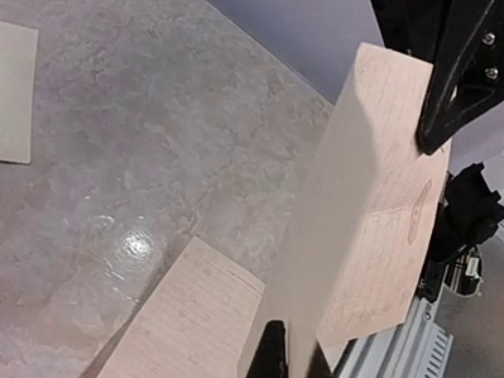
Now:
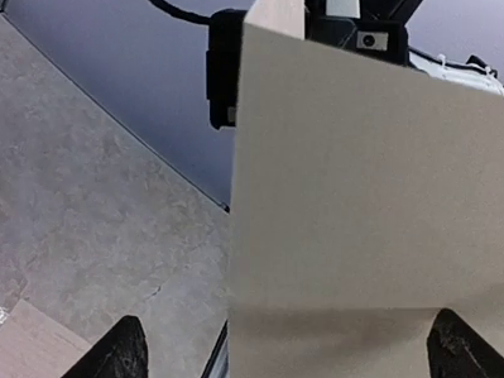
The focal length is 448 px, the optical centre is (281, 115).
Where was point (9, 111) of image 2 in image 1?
[172, 51]
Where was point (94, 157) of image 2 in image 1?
[259, 94]
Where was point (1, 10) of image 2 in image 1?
out of view
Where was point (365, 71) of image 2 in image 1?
moved
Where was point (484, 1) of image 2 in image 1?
out of view
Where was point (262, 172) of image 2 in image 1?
moved
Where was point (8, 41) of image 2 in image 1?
out of view
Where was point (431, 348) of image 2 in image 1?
on the gripper
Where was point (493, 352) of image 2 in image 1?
on the gripper
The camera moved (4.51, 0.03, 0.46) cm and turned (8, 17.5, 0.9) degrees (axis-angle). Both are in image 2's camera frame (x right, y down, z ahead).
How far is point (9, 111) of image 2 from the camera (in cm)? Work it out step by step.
In image 1: (172, 51)
Lens distortion: too large to triangulate
Depth by eye ≈ 56.9 cm
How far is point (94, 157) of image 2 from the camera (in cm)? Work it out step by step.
In image 1: (259, 94)
Lens distortion: too large to triangulate
Depth by eye ≈ 62.7 cm
